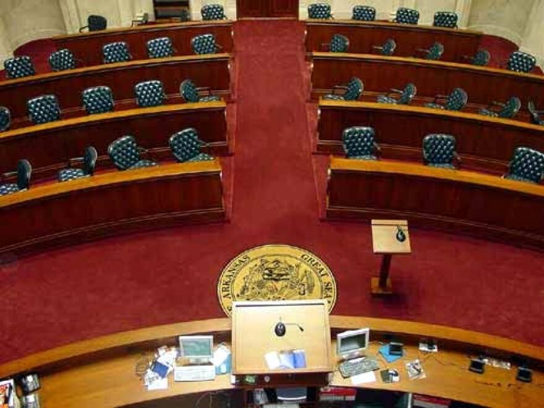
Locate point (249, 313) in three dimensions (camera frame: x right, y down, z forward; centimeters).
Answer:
(-17, 84, 421)

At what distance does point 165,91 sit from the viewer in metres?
8.27

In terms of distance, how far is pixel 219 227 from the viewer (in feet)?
20.7

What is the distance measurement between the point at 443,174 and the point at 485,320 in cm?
158

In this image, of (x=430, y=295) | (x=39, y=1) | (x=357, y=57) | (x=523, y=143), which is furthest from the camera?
(x=39, y=1)

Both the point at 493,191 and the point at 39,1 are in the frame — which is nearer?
the point at 493,191

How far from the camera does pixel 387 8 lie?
11.3m

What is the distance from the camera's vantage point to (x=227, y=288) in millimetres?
5555

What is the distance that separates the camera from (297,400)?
4297 mm

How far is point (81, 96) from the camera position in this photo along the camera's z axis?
8.00 meters

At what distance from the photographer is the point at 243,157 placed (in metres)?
7.30

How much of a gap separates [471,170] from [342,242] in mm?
2319

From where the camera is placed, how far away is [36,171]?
701 centimetres

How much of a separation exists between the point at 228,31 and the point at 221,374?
6.41 metres

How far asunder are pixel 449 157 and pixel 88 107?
4.72m

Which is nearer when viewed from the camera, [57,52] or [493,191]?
[493,191]

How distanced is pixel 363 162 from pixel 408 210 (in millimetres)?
770

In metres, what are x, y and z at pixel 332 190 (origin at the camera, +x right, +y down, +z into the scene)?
(0.69, -0.15, 6.20)

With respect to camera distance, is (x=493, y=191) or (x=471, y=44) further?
(x=471, y=44)

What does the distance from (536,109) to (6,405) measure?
295 inches

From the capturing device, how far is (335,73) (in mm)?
8273

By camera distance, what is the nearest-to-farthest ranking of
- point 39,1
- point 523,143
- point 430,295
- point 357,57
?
point 430,295
point 523,143
point 357,57
point 39,1

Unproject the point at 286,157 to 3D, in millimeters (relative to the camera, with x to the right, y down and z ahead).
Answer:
(194, -615, 7285)
